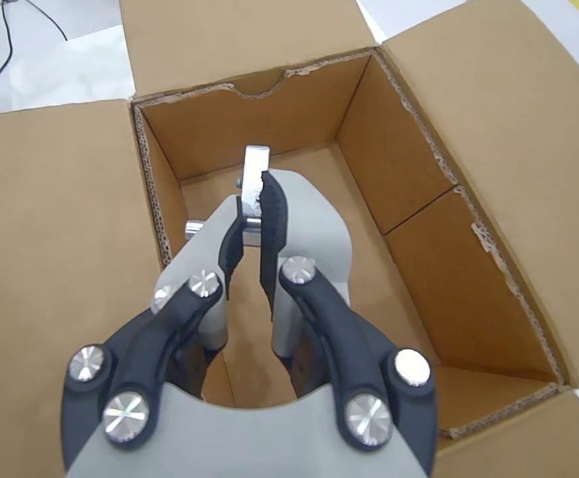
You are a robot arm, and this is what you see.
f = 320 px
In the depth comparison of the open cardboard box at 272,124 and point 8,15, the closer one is the open cardboard box at 272,124.
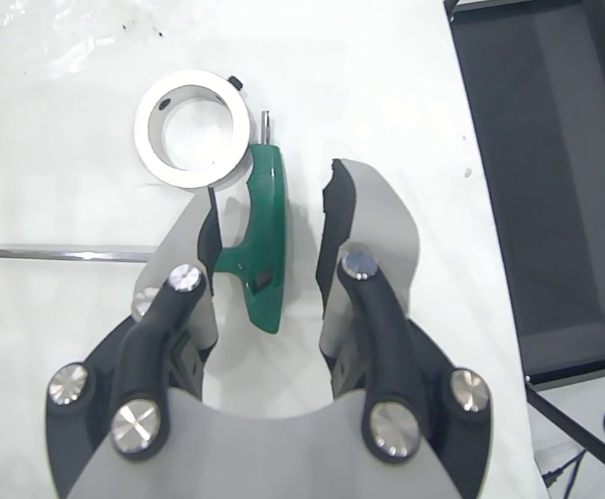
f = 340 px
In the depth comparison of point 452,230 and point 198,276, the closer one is point 198,276.
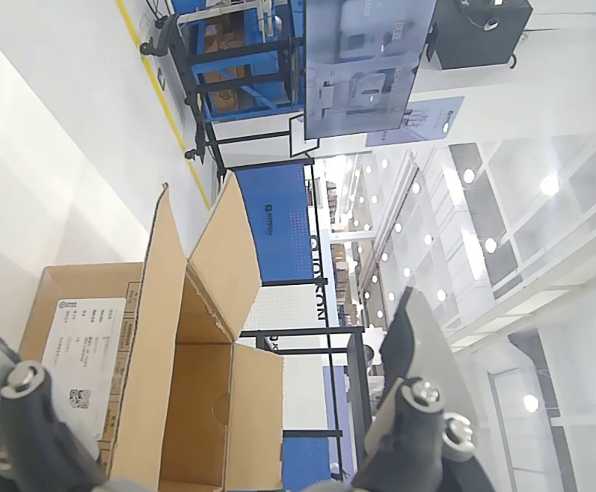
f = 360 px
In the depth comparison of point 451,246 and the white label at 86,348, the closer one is the white label at 86,348.
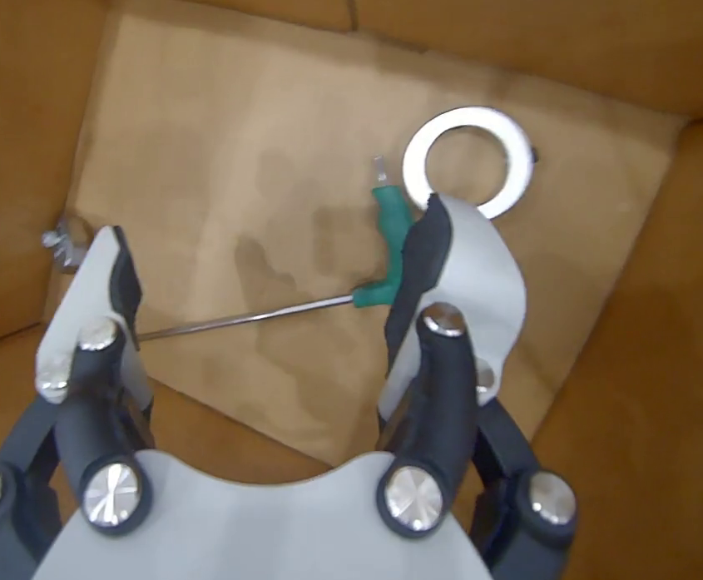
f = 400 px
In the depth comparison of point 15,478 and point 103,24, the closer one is point 15,478.
